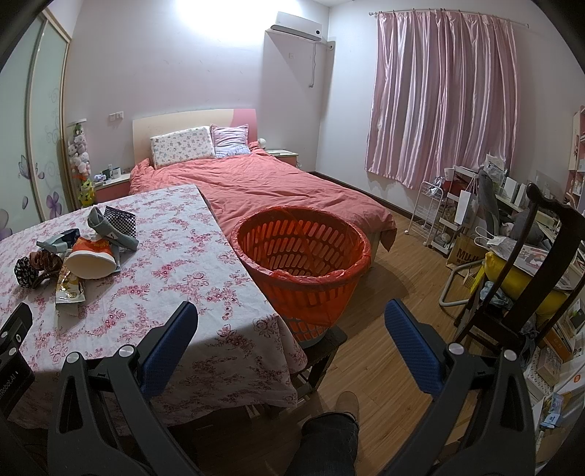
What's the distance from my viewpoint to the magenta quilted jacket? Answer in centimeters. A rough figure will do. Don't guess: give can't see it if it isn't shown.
can't see it
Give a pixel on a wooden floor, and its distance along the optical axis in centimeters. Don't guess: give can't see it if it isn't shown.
(370, 342), 97 cm
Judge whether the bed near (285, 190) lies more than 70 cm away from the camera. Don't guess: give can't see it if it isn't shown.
yes
